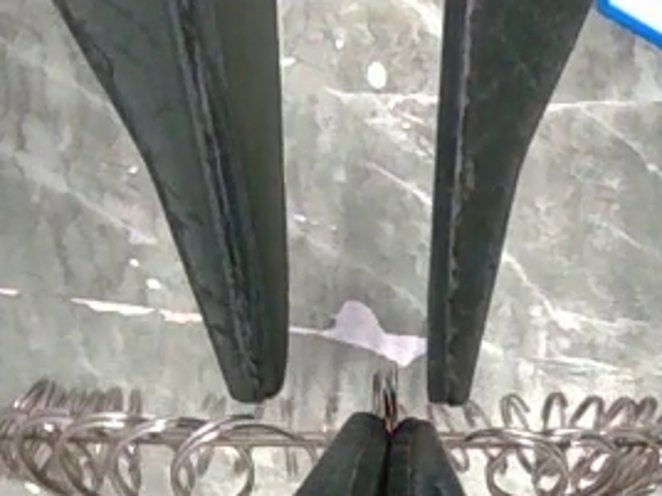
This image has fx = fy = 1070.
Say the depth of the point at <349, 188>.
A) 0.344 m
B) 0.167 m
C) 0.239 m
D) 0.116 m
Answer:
A
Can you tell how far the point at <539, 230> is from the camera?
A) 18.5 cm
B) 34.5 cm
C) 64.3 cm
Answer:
B
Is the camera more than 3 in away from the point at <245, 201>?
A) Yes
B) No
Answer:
A
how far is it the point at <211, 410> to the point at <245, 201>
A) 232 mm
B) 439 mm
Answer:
A
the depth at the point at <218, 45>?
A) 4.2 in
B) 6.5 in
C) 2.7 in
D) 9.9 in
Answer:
A
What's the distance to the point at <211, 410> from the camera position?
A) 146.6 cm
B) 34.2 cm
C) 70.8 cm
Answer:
B
